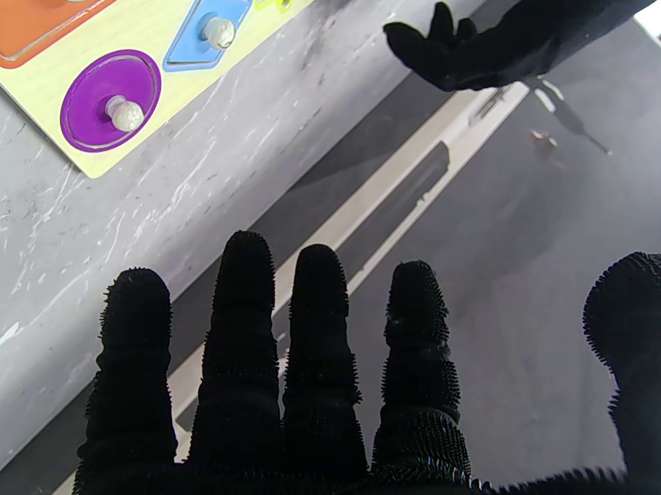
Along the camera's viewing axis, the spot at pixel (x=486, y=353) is 58.9cm out.
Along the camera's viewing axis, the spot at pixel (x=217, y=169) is 30.1cm out.
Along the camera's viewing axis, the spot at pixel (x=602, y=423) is 61.3cm out.
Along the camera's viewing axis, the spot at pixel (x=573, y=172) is 72.6cm out.
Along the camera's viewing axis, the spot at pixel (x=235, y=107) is 25.4cm out.
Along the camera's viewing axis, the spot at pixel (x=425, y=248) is 60.0cm out.
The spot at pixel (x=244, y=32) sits 19.8cm from the camera.
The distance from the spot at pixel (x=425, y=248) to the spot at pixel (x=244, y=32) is 46.1cm.
